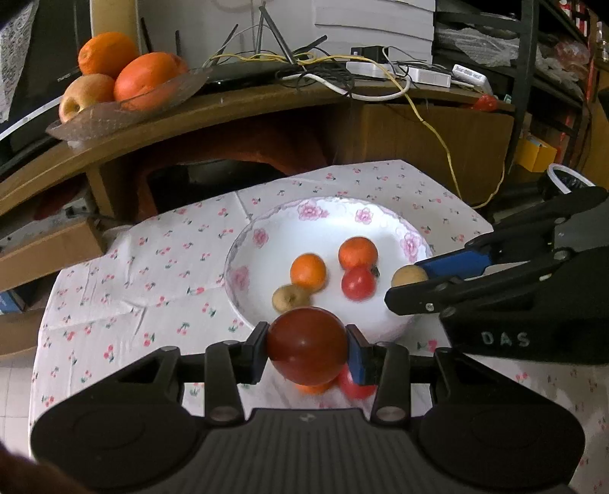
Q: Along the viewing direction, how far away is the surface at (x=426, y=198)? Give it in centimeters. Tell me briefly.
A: Around 36.1 cm.
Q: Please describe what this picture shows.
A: A black gripper holds a round, dark red tomato-like fruit above a table with a plate of small fruits, while a second gripper reaches in from the right and a cluttered wooden desk stands behind.
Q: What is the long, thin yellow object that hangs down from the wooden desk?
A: A yellow cable.
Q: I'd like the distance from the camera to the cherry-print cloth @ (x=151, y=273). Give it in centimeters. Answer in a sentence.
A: Its depth is about 28.3 cm.
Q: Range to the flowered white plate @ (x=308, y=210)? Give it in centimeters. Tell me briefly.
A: 30.6 cm.
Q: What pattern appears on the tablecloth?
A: The tablecloth has a pattern of small pink and red flowers on a white background.
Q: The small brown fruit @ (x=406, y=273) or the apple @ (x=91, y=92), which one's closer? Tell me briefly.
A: the small brown fruit
